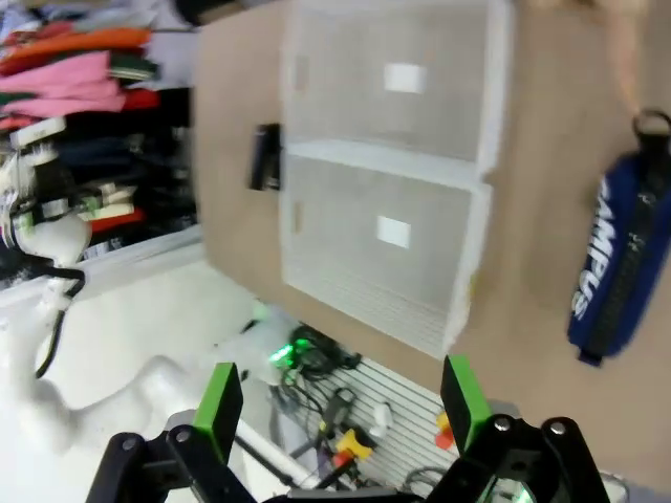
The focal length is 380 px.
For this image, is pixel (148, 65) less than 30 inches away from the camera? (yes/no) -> no
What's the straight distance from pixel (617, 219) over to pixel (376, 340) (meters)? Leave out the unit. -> 0.420
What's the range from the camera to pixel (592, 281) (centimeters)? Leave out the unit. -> 31.5
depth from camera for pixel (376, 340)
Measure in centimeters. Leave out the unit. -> 60.5
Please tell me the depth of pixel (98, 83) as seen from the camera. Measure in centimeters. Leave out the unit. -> 124.5
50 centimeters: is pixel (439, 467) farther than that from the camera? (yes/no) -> yes
